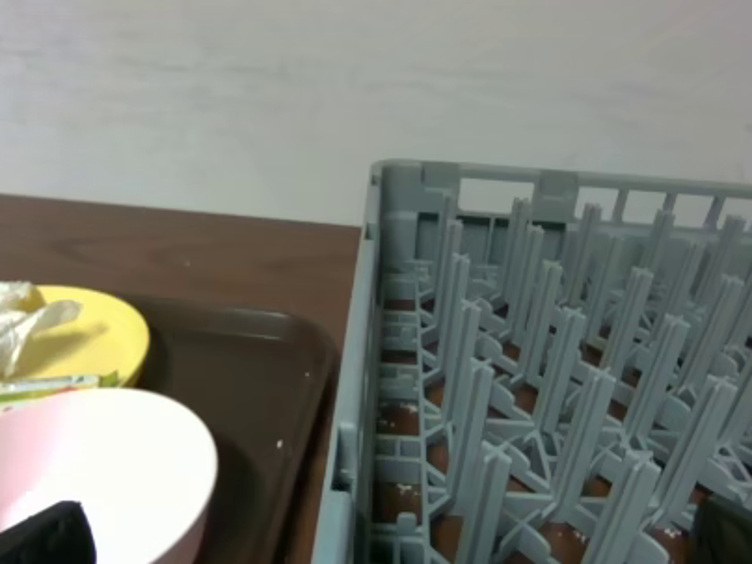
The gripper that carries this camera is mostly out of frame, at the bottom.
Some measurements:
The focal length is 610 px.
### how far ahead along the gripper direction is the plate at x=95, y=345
11.0in

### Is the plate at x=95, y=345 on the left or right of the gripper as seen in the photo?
left

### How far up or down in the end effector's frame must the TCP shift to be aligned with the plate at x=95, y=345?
down 3.9in

